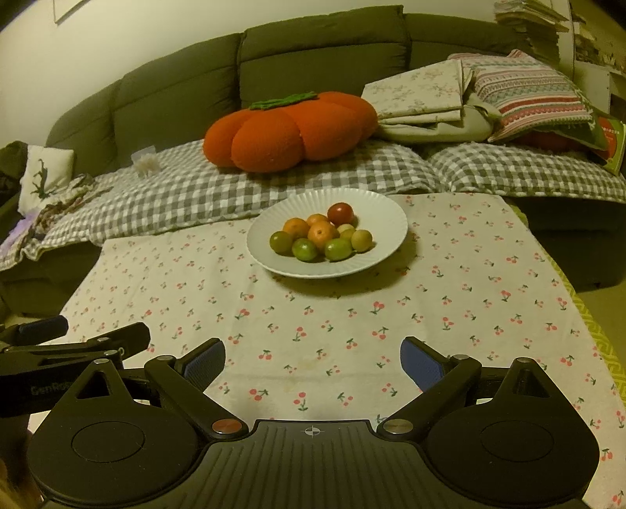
[request] What's the camera depth reading for the white ridged plate seen at (376, 204)?
[reply] Estimated at 41.3 centimetres.
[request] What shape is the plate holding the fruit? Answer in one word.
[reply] Round
[request] Which has more distance from the camera: the piled fruits seen at (319, 235) or point (250, 463)?
[reply] I think the piled fruits seen at (319, 235).
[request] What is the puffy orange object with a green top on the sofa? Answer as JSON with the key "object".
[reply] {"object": "pumpkin-shaped cushion"}
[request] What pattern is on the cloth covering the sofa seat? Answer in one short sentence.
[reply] It has a dark and white checked pattern.
